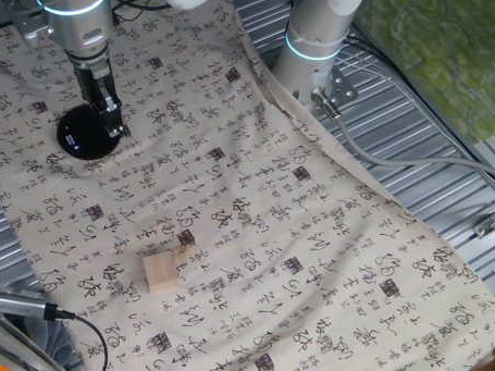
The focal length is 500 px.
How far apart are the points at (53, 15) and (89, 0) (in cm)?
5.8
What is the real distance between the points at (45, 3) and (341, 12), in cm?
57.2
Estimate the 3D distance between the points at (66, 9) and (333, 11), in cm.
53.4
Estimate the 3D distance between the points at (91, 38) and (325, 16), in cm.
48.9
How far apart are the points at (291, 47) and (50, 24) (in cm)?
57.1
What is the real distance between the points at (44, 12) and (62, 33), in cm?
3.7
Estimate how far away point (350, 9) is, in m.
0.967
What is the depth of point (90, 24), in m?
0.706
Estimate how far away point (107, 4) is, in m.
0.721
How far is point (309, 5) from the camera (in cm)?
98.1
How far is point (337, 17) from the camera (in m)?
0.974
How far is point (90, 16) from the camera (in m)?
0.700
